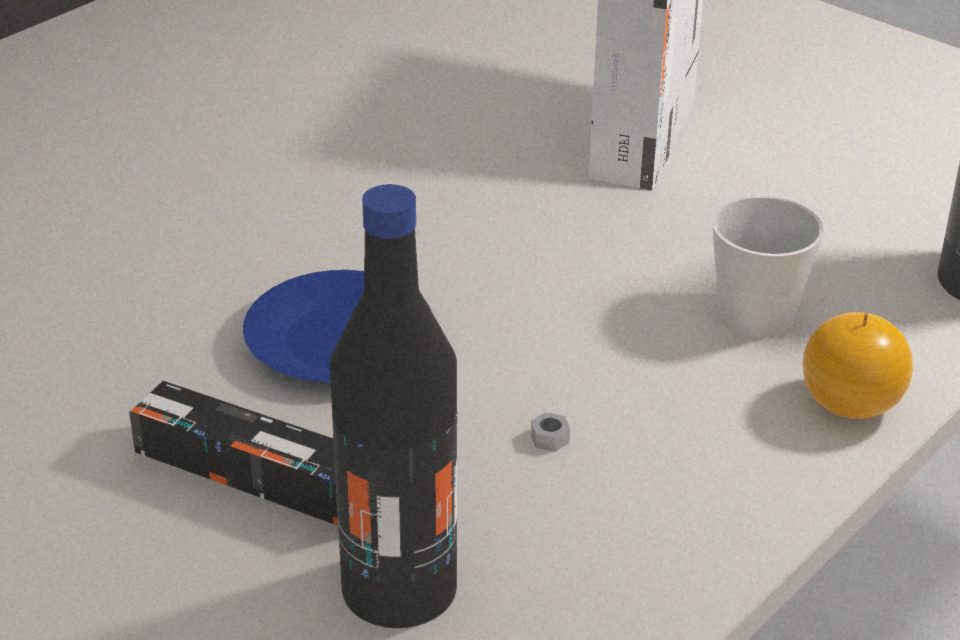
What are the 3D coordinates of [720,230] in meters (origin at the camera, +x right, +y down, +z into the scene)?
(0.190, -0.071, 1.355)

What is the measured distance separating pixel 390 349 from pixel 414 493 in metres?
0.10

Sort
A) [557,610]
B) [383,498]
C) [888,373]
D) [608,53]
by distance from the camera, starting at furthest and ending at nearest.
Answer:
[608,53] > [888,373] > [557,610] > [383,498]

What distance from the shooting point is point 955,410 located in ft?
4.23

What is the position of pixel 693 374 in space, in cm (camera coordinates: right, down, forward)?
(16.4, 4.2, 131.9)

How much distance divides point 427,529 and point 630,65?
0.56 meters

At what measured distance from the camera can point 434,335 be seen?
100.0 centimetres

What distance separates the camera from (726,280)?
1337 millimetres

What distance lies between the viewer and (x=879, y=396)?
123.7 cm

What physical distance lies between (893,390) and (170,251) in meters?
0.61

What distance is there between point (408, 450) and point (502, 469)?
222mm

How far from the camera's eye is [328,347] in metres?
1.34

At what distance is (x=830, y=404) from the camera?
1.25 metres

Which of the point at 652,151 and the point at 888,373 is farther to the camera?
the point at 652,151

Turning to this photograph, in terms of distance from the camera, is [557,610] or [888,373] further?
[888,373]

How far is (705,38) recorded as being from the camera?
5.829 ft

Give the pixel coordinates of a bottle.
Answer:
(395,432)

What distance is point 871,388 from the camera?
1.23 meters

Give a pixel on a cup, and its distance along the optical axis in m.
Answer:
(758, 278), 1.315 m
